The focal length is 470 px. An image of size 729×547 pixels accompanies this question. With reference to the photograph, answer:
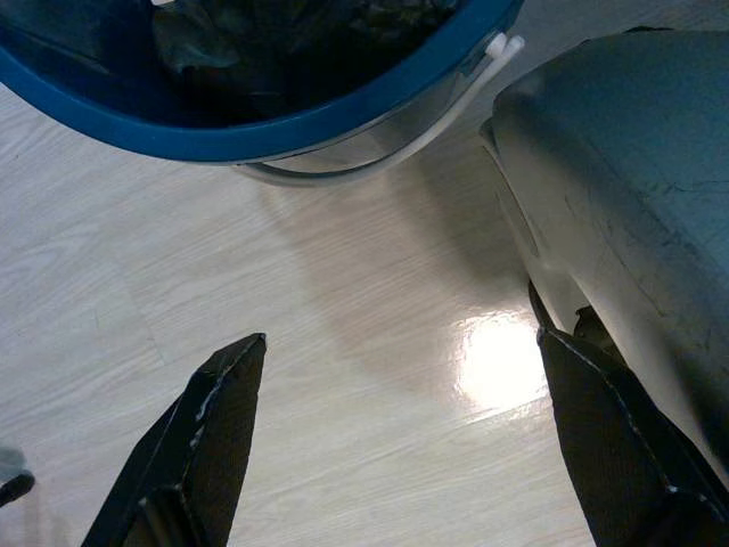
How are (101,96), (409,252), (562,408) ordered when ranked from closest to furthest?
(562,408)
(101,96)
(409,252)

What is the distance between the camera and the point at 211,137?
17.4cm

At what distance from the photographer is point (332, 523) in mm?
512

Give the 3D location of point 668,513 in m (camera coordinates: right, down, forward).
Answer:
(0.042, 0.034, 0.063)

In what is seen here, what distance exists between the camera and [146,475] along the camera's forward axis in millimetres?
65

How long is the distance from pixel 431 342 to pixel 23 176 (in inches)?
20.81

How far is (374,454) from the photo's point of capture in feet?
1.640

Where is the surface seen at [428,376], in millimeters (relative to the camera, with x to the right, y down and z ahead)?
(68, 110, 488)

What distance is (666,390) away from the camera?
3.38 inches

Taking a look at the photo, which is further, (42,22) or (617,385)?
(42,22)

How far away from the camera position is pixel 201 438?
71mm

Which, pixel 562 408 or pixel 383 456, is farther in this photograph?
pixel 383 456

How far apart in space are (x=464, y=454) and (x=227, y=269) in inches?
12.84

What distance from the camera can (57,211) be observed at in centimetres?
55.1

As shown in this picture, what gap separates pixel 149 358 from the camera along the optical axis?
536 millimetres

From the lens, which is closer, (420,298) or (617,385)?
(617,385)

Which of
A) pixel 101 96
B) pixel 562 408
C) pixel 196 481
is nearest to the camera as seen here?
pixel 196 481

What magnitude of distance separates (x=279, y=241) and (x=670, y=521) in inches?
18.23

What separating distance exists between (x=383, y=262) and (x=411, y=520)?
281 mm

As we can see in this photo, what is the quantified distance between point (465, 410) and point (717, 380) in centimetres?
43.2

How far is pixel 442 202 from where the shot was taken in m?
0.462

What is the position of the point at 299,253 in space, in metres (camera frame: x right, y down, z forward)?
(-0.071, -0.021, 0.498)

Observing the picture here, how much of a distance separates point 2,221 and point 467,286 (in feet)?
1.867
